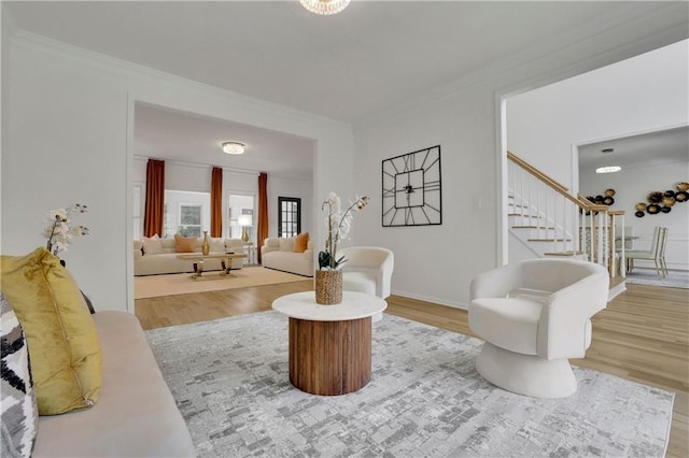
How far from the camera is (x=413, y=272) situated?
160 inches

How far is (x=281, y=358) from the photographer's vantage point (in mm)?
2141

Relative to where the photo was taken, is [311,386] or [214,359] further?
[214,359]

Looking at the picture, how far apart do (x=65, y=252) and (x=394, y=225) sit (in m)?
3.67

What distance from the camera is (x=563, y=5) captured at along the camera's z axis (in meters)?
2.32

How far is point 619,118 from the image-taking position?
17.0 feet

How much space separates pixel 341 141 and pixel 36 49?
3.51 metres

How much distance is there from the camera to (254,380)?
184cm

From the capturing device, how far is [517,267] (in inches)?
87.4

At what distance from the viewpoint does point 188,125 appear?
16.3 ft

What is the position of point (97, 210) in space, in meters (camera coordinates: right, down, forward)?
(-2.44, -0.19, 3.00)

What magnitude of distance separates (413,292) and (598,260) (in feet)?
8.02

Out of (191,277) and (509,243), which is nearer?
(509,243)

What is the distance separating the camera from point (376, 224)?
4.66 m

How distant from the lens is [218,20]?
2480mm

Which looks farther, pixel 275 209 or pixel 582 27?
pixel 275 209

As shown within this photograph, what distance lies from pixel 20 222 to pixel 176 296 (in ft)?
6.28

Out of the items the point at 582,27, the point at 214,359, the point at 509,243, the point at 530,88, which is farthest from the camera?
the point at 509,243

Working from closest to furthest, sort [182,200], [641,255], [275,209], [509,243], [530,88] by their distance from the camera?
[530,88] → [509,243] → [641,255] → [182,200] → [275,209]

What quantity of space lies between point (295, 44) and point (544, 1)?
2.02m

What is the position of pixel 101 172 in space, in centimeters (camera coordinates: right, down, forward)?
(-242, -56, 303)

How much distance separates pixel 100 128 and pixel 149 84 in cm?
69

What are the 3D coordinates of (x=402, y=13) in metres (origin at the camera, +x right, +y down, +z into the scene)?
(0.45, -1.70, 2.38)
